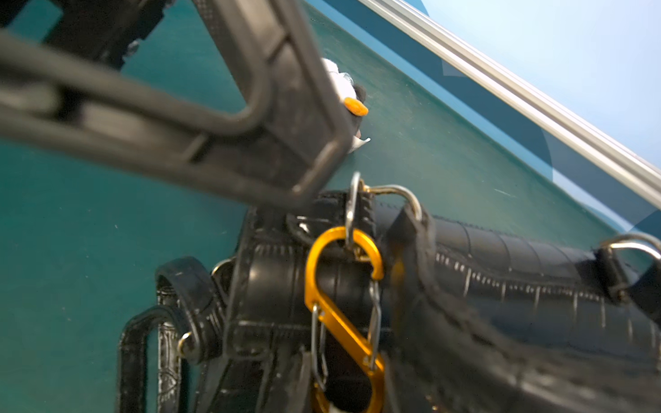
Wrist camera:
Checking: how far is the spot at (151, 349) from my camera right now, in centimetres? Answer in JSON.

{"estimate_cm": 18.1}

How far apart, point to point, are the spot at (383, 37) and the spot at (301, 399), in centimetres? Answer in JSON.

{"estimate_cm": 60.9}

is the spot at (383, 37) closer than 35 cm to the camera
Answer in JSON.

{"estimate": false}

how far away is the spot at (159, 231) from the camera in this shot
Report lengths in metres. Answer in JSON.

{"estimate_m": 0.230}

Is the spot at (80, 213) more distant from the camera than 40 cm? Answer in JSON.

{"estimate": false}

